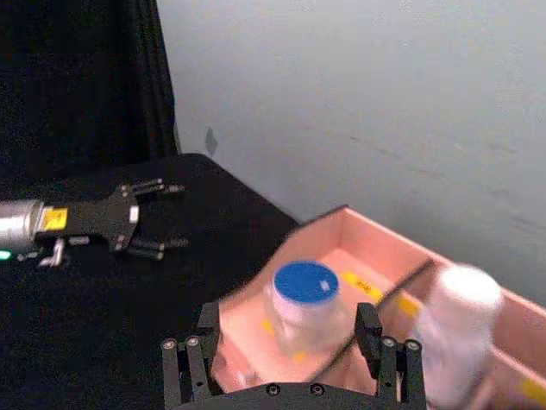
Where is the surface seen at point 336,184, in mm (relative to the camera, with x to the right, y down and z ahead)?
(94, -31, 502)

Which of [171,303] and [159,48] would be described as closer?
[171,303]

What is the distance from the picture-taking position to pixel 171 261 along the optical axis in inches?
20.09

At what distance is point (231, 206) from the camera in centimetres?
64.9

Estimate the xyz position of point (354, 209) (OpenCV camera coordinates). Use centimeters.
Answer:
(11.7, 0.6, 48.6)

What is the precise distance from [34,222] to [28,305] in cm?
16.3

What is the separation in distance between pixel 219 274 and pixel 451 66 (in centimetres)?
37.6

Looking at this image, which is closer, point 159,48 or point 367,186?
point 367,186

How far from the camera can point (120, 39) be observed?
821 millimetres

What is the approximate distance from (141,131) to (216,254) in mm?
565

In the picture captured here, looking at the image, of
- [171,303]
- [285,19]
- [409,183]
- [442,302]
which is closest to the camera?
[442,302]

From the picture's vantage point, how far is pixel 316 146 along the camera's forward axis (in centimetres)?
51.5

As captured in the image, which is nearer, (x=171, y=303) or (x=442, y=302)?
(x=442, y=302)

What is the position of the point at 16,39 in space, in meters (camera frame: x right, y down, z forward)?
(-0.529, -0.342, 0.695)

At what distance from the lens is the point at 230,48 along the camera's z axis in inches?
24.63

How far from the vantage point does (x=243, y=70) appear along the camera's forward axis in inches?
24.13

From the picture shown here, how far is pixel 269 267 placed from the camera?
33.2 centimetres

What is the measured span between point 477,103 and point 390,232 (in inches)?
5.63

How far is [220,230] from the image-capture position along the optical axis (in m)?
0.58

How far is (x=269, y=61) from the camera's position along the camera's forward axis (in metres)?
0.54

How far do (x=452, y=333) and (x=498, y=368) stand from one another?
0.07 meters

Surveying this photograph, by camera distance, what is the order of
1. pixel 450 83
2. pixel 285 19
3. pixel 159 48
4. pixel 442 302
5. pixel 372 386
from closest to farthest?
pixel 442 302, pixel 372 386, pixel 450 83, pixel 285 19, pixel 159 48

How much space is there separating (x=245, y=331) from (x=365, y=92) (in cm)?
30.3
